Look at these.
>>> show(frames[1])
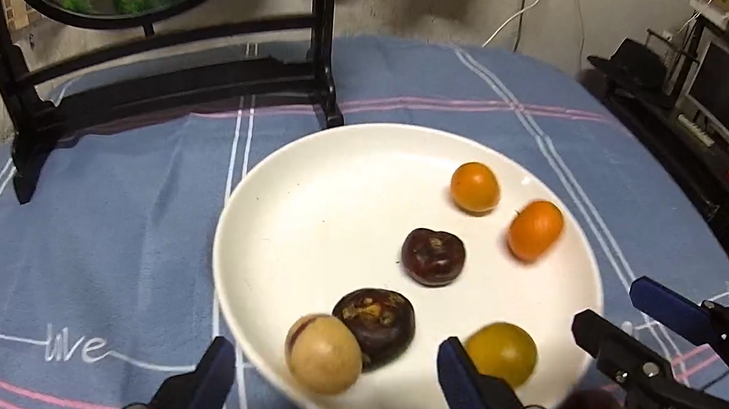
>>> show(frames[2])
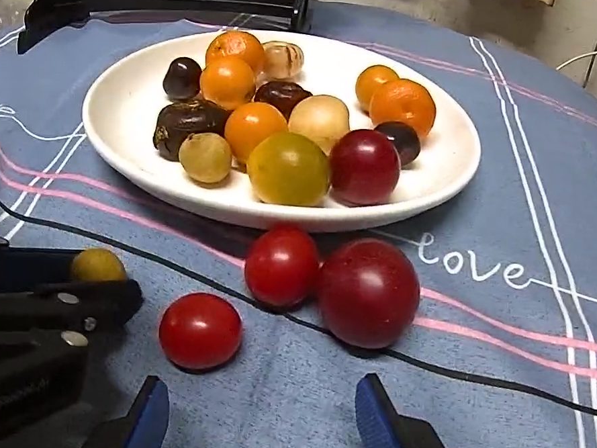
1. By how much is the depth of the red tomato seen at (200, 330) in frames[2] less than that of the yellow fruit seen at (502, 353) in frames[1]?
22 millimetres
